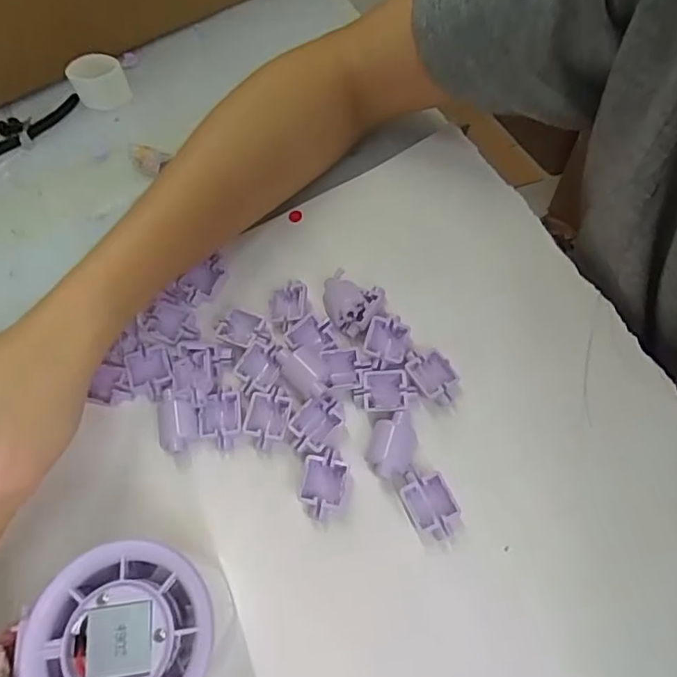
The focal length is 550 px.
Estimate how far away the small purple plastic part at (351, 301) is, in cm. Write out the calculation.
Edge pixels: (325, 281), (370, 322)
True span: about 3.1 cm
Apparent span = sqrt((370 - 325)^2 + (322 - 281)^2) = 61 px
Depth = focal length * true span / apparent span = 550 * 3.1 / 61 = 28.0 cm
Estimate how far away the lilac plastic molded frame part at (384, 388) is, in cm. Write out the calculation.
Edge pixels: (352, 393), (416, 393)
True span: about 3.0 cm
Apparent span = 416 - 352 = 64 px
Depth = focal length * true span / apparent span = 550 * 3.0 / 64 = 25.8 cm
